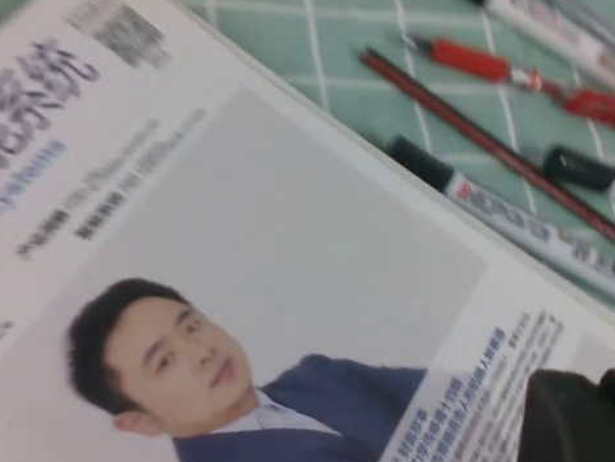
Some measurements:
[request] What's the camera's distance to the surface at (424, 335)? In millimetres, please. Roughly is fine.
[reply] 308mm
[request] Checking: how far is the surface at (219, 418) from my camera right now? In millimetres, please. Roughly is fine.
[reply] 270mm
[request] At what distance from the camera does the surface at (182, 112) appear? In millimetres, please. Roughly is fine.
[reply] 313mm
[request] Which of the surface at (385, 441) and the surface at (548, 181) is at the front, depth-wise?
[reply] the surface at (385, 441)
